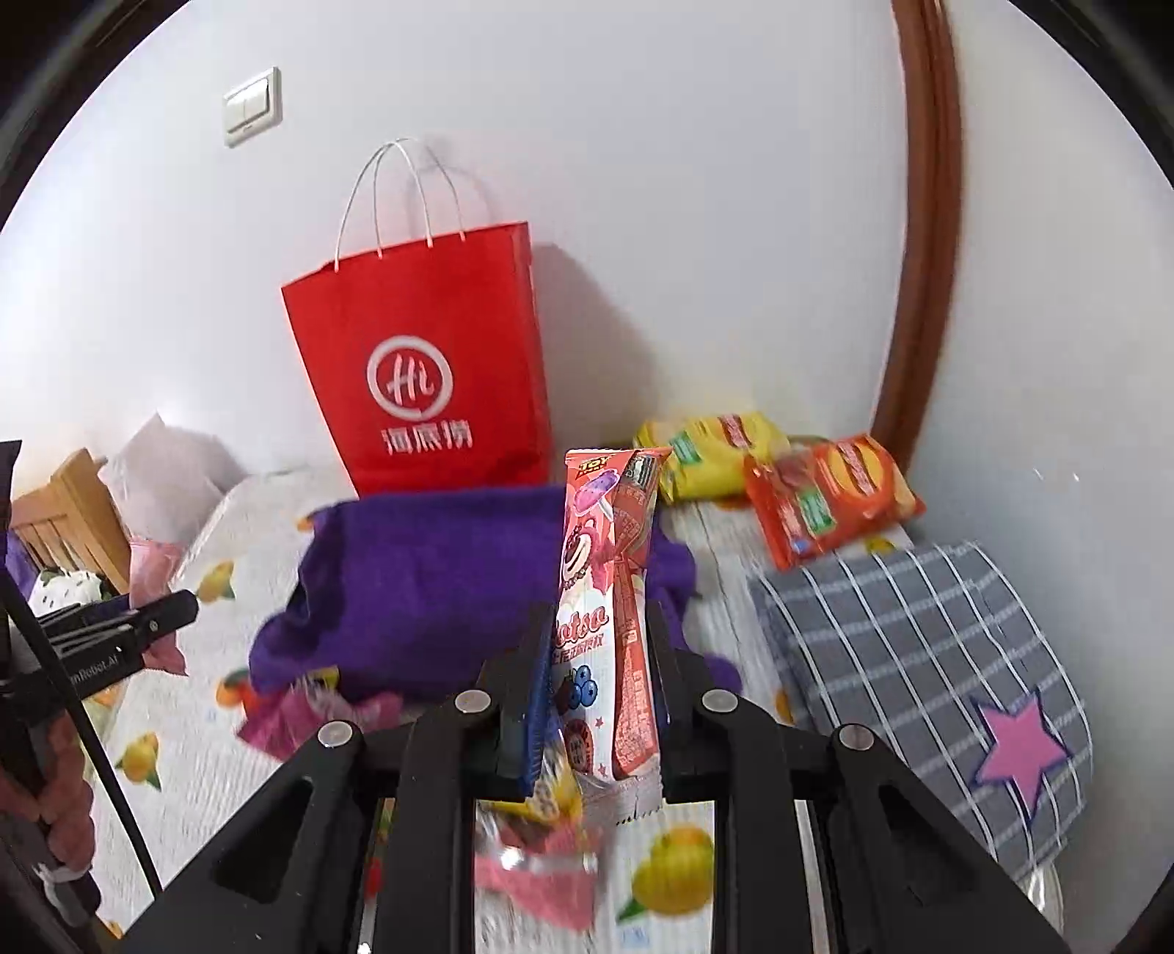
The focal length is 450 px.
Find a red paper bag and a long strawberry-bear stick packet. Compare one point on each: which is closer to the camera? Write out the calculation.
Red paper bag: pixel (417, 339), depth ≈ 35.5 cm
Long strawberry-bear stick packet: pixel (601, 680), depth ≈ 9.4 cm
Compare the depths: 9.4 < 35.5
Closer to the camera: long strawberry-bear stick packet
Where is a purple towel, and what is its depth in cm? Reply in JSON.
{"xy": [413, 588], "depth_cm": 38.4}
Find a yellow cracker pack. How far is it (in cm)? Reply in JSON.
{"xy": [703, 468], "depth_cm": 44.4}
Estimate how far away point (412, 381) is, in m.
0.381
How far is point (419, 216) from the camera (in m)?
0.384
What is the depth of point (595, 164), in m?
0.368
